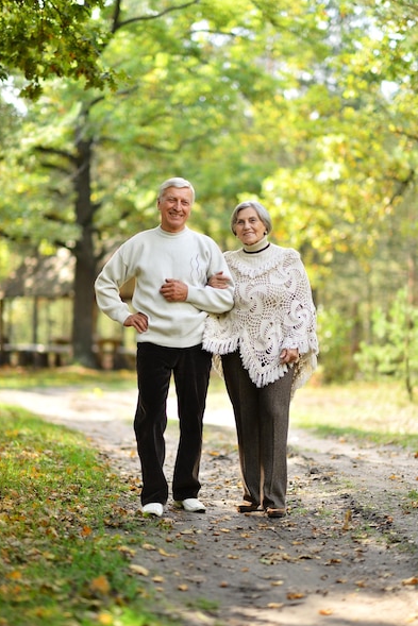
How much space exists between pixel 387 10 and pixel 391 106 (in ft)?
14.5

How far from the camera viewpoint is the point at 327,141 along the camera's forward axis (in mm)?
15939

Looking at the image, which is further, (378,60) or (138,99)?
(138,99)

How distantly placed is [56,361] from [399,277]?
12594 mm

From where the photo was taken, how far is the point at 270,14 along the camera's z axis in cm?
1409

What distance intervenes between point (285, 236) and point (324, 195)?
4.76ft

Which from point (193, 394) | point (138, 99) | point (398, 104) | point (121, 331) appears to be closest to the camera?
point (193, 394)

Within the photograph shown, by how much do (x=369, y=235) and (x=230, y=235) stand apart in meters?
11.9

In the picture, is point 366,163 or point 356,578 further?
point 366,163

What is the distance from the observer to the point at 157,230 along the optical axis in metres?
6.42

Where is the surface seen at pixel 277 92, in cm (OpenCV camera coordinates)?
(163, -528, 2177)

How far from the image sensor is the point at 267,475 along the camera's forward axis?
641cm

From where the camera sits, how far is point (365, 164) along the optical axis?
15957 millimetres

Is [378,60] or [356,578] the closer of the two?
[356,578]

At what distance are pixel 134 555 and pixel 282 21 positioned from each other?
11238 millimetres

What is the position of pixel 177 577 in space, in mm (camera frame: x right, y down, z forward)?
(-168, 1390, 4760)

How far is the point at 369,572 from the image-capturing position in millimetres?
4991

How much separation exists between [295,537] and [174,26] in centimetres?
1352

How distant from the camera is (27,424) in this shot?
1173cm

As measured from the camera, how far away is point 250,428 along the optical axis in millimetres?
6528

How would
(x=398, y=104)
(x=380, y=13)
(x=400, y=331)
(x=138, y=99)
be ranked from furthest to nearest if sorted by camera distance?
1. (x=138, y=99)
2. (x=400, y=331)
3. (x=398, y=104)
4. (x=380, y=13)

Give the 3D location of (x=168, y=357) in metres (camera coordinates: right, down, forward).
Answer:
(-0.28, 0.31, 6.26)

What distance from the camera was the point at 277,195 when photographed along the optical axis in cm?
1882
